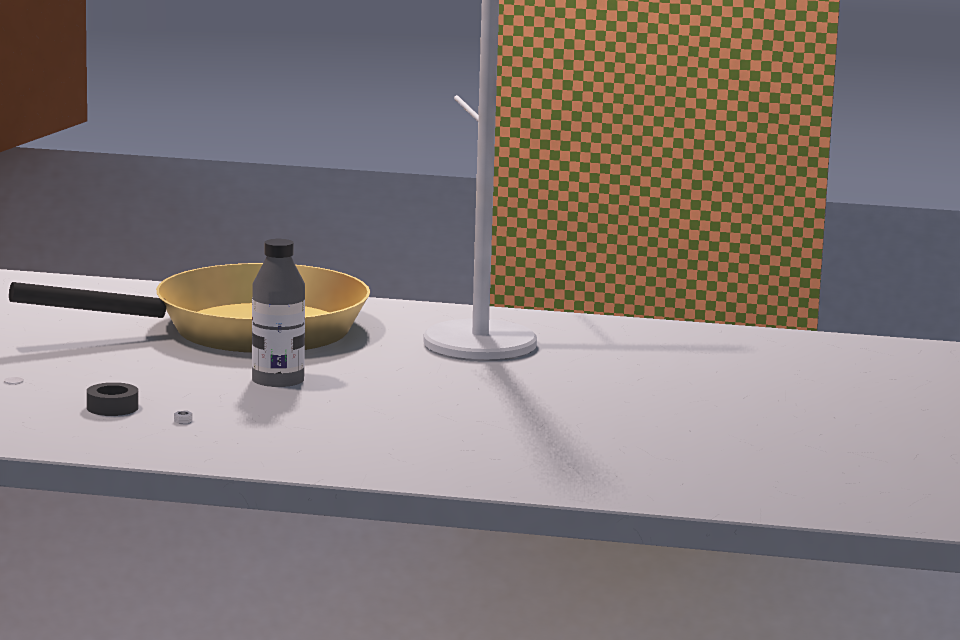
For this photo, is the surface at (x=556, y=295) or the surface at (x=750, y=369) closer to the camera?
the surface at (x=750, y=369)
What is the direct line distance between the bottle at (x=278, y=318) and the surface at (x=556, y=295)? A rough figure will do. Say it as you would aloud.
seven feet
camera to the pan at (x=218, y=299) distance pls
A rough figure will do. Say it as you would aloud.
ten feet
